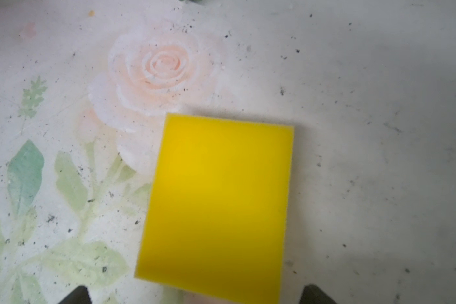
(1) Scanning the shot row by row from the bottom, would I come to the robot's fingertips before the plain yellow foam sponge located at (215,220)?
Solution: Yes.
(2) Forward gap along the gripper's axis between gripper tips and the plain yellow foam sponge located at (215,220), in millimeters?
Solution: Estimated 27 millimeters.
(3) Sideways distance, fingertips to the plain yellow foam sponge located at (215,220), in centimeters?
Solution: Roughly 1.1 centimeters to the right.
